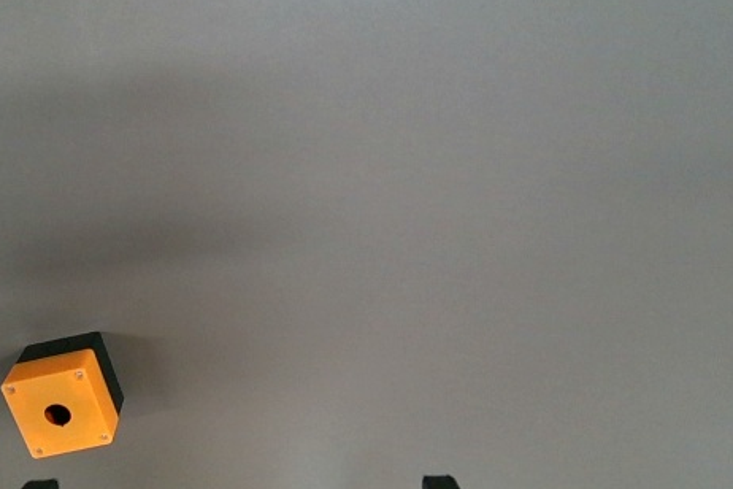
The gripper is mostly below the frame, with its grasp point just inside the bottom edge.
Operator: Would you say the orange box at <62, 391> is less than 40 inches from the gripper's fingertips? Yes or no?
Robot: yes
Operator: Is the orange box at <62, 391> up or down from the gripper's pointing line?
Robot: down
